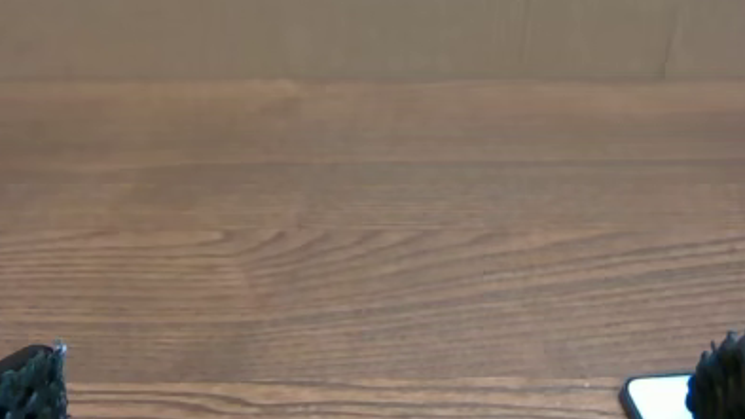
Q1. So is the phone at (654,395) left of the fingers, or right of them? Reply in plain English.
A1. Relative to my fingers, the phone at (654,395) is on my right.

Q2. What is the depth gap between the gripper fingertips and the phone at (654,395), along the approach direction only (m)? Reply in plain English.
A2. Projected onto the approach axis, the distance from the fingertips to the phone at (654,395) comes to 0.136 m.

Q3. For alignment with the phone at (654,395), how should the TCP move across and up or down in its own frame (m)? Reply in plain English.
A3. The in-plane displacement from the gripper axis to the phone at (654,395) amounts to 0.135 m right and 0.149 m down.

